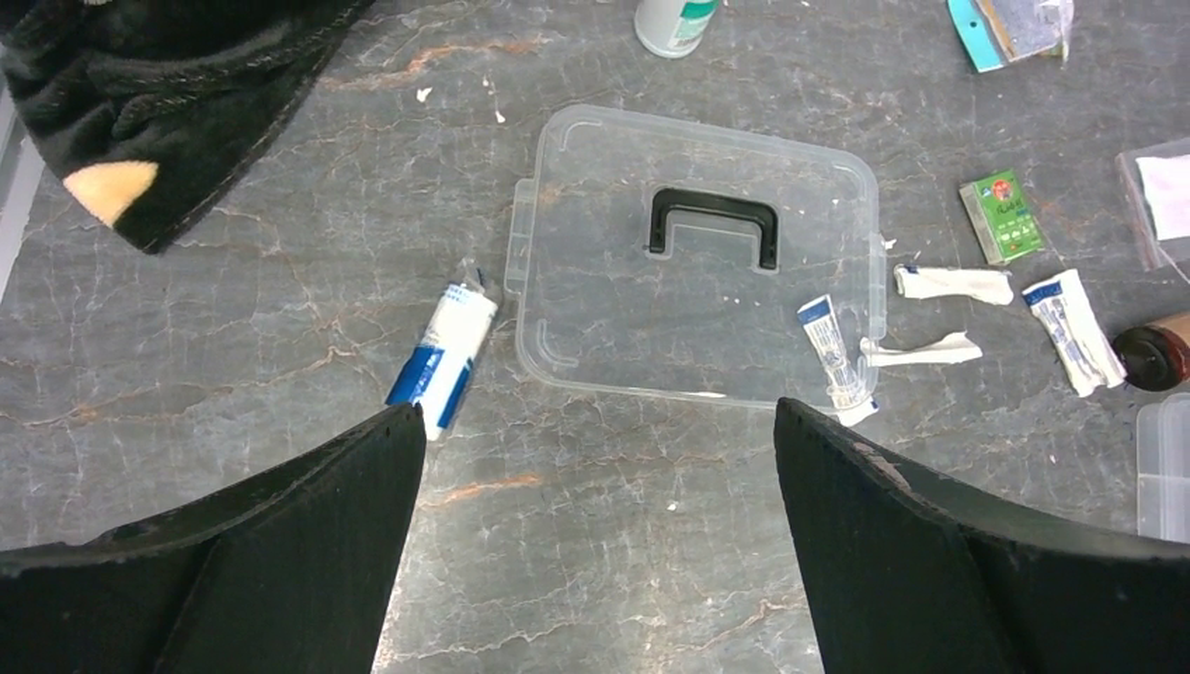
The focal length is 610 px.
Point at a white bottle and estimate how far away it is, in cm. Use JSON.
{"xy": [667, 42], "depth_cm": 38.3}
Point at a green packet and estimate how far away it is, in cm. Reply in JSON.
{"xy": [998, 209], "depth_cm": 40.4}
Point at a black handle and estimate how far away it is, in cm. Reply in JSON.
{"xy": [671, 200], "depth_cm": 35.7}
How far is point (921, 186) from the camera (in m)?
0.418
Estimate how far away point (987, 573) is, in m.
0.067
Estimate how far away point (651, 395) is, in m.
0.364
